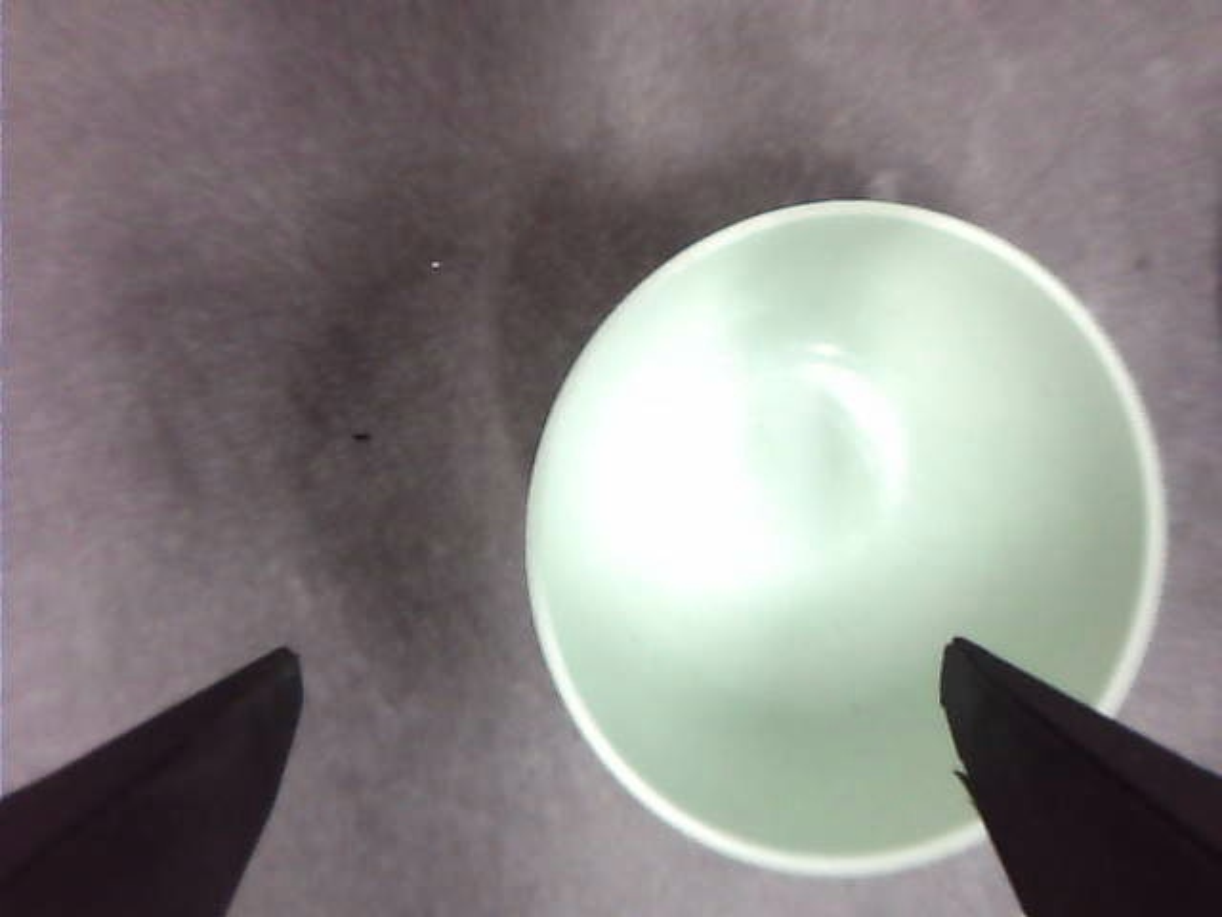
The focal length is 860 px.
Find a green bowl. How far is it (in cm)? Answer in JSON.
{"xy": [844, 526], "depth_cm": 23.4}
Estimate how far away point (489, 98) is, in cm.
22.1
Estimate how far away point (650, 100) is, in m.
0.227
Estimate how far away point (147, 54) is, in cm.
21.1
